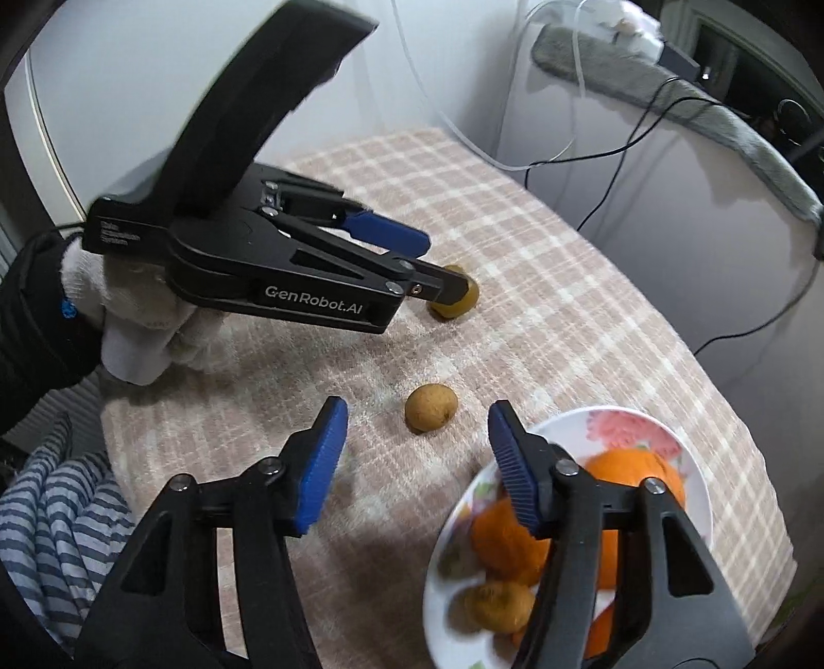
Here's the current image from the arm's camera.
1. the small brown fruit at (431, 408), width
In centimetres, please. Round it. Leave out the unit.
3
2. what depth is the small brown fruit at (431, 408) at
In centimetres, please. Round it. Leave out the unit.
15
